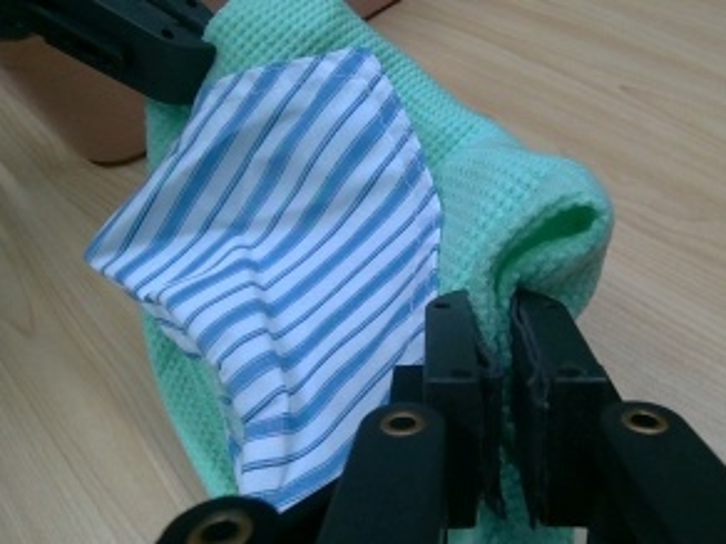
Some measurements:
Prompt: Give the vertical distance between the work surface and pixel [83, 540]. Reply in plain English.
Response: It's 0 cm up.

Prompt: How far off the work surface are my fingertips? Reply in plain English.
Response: I'd estimate 9 cm.

